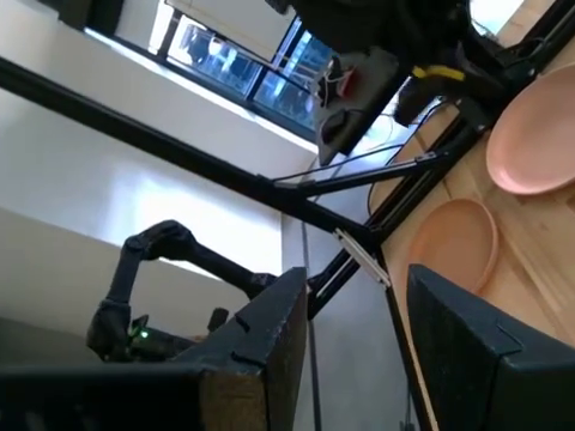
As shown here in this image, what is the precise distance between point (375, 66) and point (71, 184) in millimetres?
2727

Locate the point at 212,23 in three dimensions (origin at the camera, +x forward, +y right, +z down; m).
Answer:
(3.216, -0.604, -1.570)

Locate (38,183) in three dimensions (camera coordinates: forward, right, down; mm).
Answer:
(2909, -1766, -226)

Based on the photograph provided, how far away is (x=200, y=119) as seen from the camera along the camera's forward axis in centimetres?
363.9

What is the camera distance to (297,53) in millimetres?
3379

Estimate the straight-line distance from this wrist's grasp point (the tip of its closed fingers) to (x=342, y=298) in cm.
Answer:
78.7

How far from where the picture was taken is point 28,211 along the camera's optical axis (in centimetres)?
274.5

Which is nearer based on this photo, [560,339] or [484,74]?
[484,74]

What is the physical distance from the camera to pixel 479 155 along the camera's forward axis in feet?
2.091

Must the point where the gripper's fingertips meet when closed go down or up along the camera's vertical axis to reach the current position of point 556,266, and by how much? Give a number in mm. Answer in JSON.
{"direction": "down", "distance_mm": 43}

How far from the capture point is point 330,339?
90.53 inches

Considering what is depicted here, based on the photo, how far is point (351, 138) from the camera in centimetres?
105.8

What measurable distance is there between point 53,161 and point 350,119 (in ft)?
9.198

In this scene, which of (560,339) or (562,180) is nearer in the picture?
(560,339)

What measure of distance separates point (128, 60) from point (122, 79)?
0.172m

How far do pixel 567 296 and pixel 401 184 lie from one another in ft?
1.331

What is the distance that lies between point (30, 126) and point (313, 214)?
3.229 m

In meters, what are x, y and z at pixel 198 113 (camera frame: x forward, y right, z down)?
(3.621, -0.805, -0.936)

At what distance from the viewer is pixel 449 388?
0.074m

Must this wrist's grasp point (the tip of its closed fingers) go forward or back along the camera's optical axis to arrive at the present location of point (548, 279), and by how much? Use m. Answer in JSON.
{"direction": "forward", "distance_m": 0.338}

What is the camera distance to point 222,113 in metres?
3.633

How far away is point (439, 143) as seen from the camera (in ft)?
2.394

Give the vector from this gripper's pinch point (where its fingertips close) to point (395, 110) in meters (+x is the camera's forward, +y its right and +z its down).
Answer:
(0.246, 0.082, -0.117)

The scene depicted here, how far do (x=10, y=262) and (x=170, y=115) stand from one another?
5.567ft

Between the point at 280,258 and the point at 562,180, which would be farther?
the point at 280,258

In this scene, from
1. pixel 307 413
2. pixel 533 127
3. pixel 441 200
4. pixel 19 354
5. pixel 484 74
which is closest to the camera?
pixel 484 74

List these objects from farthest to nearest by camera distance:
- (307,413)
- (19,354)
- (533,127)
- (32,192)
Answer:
1. (19,354)
2. (32,192)
3. (307,413)
4. (533,127)
